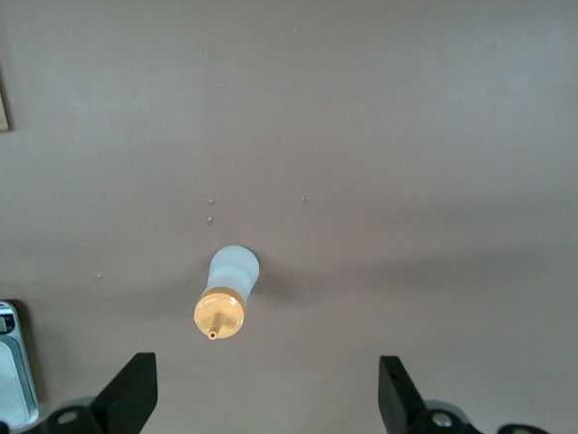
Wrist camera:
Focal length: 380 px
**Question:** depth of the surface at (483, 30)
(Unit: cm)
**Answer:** 49.3 cm.

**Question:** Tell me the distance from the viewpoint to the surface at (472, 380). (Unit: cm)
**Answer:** 59.3 cm.

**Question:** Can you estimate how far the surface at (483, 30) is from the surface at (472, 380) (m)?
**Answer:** 0.516 m.

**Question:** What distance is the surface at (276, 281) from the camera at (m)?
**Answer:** 0.561 m.

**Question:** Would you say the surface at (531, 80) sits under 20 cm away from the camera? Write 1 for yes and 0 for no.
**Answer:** 0

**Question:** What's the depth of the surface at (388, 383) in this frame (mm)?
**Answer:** 131 mm.

